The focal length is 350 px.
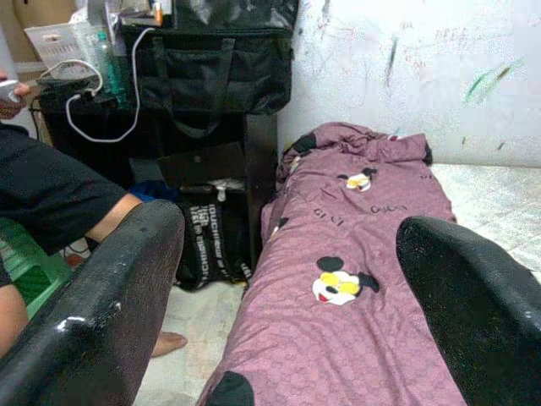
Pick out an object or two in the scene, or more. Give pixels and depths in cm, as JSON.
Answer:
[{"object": "wall", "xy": [406, 59], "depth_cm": 113.7}, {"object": "larger black bag", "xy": [212, 59], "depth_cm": 87.2}]

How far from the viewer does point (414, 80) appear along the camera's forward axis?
1.159m

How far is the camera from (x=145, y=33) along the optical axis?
0.884 metres

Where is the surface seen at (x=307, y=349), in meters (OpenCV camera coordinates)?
(0.053, 0.226, 0.526)

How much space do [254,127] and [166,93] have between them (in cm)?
27.1

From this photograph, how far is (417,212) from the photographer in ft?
2.814

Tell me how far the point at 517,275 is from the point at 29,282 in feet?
3.372

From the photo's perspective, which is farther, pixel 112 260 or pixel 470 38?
pixel 470 38

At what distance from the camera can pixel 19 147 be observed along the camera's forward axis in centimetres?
75.0

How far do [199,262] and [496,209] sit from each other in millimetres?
923

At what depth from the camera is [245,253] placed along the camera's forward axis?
1215mm

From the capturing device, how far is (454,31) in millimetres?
1075

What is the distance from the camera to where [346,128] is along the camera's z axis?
122.4 centimetres

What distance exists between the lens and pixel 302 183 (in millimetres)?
1042

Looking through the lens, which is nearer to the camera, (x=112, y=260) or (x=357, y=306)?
(x=112, y=260)

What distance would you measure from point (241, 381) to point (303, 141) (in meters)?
0.915

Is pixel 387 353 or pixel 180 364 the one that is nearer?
pixel 387 353

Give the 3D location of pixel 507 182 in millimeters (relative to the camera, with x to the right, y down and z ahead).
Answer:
(739, -65, 1073)
